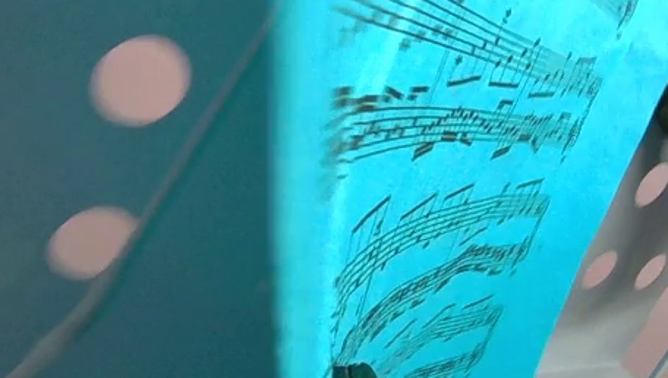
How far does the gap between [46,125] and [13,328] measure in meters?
0.053

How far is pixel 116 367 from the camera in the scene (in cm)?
16.9

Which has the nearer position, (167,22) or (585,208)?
(167,22)

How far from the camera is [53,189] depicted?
14.9 cm

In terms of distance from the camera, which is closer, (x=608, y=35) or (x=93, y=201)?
(x=93, y=201)

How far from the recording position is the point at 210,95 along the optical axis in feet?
0.510

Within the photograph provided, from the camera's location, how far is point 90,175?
152mm

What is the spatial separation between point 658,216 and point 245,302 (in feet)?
0.645

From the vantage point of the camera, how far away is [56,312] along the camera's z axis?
16.1cm

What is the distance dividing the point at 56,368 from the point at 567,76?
0.566 ft

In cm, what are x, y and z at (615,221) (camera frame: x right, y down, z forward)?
(11.8, 1.4, 26.7)

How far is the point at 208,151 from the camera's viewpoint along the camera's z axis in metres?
0.161

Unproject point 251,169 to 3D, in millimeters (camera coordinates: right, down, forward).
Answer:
(-22, -5, 167)

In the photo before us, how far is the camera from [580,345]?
0.300 meters

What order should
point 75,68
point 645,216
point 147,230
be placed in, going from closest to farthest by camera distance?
1. point 75,68
2. point 147,230
3. point 645,216

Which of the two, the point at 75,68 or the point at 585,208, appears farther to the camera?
the point at 585,208

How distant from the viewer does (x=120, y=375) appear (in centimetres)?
17.0

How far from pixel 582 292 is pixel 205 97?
19.7cm

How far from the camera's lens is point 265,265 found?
17.6 centimetres

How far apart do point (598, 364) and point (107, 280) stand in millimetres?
250

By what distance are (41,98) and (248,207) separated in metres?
0.058

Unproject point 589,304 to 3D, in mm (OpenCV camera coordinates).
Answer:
(114, 51, 287)

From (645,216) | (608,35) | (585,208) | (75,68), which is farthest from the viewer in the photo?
(645,216)
